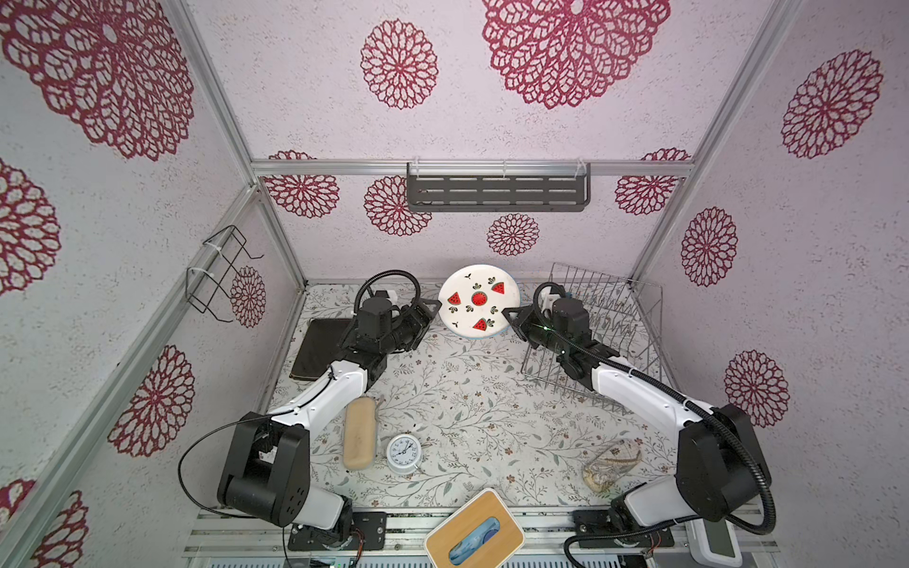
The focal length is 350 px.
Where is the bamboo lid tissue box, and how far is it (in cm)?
(479, 531), 72.5 cm
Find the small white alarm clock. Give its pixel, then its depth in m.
(404, 453), 0.829 m
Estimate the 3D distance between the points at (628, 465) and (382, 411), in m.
0.61
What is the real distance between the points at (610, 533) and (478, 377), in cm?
46.3
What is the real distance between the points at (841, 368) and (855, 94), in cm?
46.6
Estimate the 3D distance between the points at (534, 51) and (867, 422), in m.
0.92
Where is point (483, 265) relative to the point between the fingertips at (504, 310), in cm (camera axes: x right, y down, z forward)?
-4.7, -11.4, 3.5
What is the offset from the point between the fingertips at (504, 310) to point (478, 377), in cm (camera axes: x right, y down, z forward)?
-5.1, 18.8, 15.1
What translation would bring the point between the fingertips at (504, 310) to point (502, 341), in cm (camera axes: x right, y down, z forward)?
2.8, 9.1, 23.1
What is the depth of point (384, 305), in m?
0.68
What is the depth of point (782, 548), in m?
0.73
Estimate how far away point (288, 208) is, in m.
1.05
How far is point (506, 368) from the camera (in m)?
1.02
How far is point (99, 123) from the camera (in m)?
0.55
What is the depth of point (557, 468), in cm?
84.8
